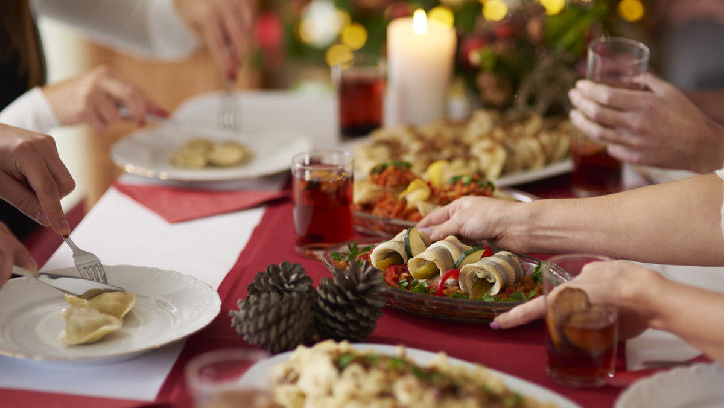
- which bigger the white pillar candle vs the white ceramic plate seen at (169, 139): The white ceramic plate.
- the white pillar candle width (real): 0.3 feet.
